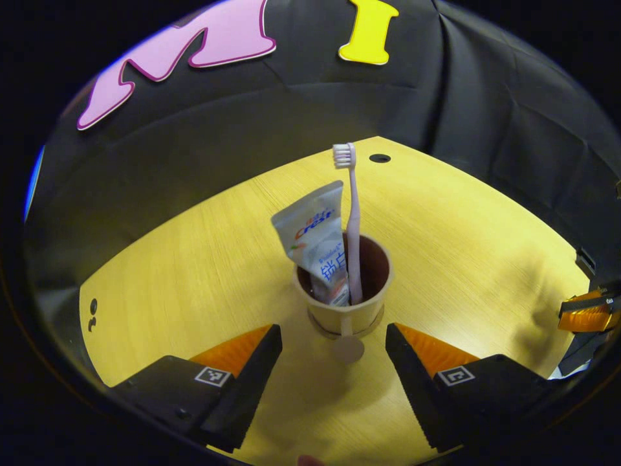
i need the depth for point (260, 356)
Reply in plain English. Close to 0.096 meters.
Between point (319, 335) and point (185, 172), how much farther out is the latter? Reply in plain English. Point (185, 172) sits 0.143 meters further back.
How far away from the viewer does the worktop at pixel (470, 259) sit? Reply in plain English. About 0.227 meters from the camera.
